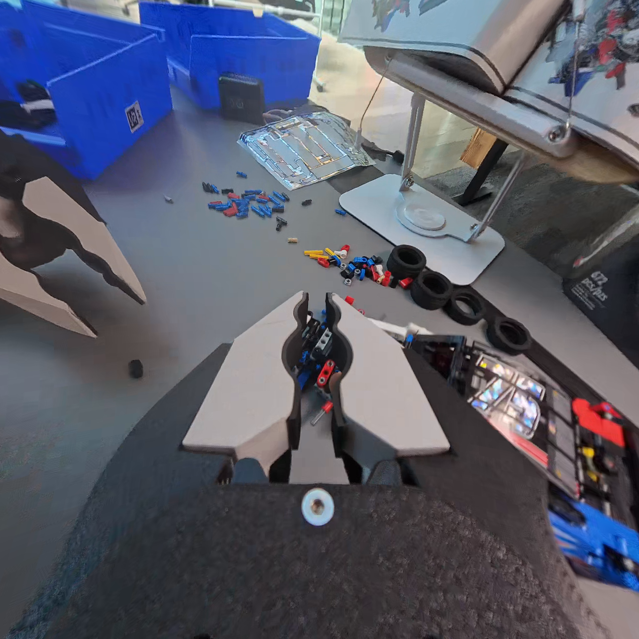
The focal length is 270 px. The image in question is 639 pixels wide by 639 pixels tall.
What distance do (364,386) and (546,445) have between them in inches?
6.61

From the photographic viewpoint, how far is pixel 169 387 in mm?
218

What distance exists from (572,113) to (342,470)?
323 millimetres

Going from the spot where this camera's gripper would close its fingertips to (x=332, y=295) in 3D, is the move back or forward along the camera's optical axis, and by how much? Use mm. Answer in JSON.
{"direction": "back", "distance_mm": 21}

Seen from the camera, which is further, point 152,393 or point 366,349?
point 152,393

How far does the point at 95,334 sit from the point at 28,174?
4.50 inches

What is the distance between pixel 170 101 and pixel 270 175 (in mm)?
263

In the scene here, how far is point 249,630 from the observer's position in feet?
0.12

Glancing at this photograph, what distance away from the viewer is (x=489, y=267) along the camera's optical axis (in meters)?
0.37

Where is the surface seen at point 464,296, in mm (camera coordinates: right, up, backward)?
(171, 27, -316)

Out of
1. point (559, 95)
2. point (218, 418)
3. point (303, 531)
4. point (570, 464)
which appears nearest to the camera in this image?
point (303, 531)

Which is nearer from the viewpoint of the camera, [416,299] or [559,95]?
[559,95]

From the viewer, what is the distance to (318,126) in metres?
0.49

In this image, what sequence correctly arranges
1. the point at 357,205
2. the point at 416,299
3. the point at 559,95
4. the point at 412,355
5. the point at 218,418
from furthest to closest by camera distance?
the point at 357,205
the point at 416,299
the point at 559,95
the point at 412,355
the point at 218,418

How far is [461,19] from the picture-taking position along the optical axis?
22.0 cm

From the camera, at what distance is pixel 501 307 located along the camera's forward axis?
329mm

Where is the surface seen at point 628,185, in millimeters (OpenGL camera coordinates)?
(2880, 1247, -2501)

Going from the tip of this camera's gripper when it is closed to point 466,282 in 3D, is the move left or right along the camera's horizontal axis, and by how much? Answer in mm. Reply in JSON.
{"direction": "right", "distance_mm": 187}

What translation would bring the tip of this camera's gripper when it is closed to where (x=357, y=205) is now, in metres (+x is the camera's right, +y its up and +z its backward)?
(0.057, 0.156, -0.249)

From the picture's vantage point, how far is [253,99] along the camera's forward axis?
1.584 ft

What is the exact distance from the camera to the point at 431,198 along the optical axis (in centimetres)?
44.5

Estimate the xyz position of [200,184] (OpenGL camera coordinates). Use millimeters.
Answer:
(-168, 190, -378)

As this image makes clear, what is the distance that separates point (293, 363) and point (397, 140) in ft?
8.92

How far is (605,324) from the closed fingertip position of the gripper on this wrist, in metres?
0.39

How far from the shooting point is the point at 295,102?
0.61m

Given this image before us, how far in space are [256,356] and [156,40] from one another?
0.58 metres

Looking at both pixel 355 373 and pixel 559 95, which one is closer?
pixel 355 373
